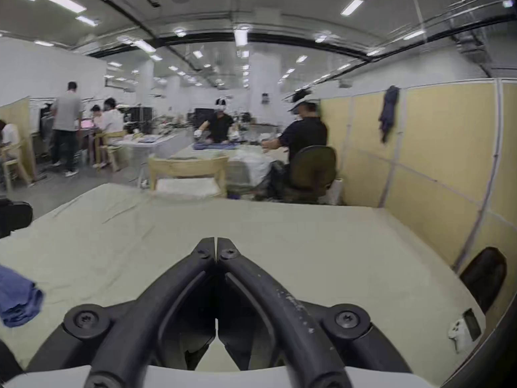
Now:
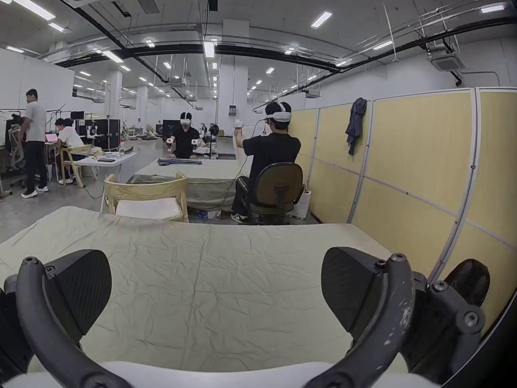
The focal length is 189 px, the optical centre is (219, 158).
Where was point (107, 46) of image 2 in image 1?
[138, 36]
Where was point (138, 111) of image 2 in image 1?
[169, 100]
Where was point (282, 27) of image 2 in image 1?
[312, 15]
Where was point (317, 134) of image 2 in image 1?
[351, 122]
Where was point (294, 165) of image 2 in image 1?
[329, 148]
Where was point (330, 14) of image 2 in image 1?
[361, 1]
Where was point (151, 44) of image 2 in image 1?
[182, 33]
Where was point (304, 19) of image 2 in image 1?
[334, 7]
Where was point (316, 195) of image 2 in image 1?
[348, 183]
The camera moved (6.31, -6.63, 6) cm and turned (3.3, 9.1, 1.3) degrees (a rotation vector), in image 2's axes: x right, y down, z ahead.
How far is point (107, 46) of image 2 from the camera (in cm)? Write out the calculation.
In image 1: (138, 36)
Lens distortion: too large to triangulate
Depth ~ 581.6 cm
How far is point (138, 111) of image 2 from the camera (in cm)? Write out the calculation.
In image 1: (169, 100)
Lens distortion: too large to triangulate
Depth ~ 799.7 cm
